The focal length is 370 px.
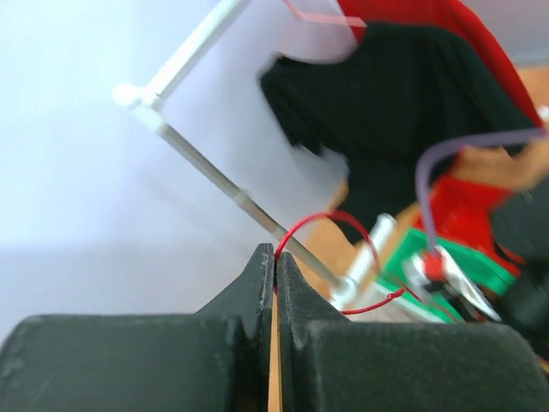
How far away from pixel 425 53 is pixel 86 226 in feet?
2.041

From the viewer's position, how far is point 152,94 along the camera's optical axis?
1.507ft

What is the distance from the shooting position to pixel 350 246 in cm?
85.1

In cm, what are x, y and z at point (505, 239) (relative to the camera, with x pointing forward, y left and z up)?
(28.6, -18.1, -2.6)

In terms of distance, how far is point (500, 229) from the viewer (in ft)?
0.957

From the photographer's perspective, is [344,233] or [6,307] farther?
[344,233]

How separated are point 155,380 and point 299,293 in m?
0.067

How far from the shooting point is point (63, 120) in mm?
619

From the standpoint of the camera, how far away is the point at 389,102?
25.14 inches

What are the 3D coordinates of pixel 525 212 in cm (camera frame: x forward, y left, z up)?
(28.0, -19.3, -0.5)

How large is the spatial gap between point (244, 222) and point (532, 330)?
0.617 metres

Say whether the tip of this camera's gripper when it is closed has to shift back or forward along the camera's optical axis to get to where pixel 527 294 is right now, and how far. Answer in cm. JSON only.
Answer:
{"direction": "forward", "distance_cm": 16.6}

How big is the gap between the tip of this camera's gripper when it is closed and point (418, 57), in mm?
483

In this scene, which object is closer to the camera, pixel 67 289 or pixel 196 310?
pixel 67 289

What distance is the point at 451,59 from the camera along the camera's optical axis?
1.607 feet

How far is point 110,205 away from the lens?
2.247 ft

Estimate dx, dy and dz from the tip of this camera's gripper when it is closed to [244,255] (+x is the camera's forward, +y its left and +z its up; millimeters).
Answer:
(722, 70, -96)

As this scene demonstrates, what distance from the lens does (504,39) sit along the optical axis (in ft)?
2.891

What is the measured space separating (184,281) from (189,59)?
48.1 cm

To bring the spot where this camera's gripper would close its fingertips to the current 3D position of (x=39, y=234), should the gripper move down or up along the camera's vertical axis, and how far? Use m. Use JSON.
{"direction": "down", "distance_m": 0.029}

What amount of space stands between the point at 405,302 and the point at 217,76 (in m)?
0.553

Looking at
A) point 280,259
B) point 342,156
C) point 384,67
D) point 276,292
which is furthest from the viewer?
point 342,156

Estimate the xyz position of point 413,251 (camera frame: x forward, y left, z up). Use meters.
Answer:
(0.684, -0.259, -0.085)

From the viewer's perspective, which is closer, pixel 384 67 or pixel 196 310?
pixel 384 67

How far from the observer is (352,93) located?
65.9 cm

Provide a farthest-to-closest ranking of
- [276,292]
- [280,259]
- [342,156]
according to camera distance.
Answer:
[342,156], [280,259], [276,292]

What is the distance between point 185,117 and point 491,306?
606mm
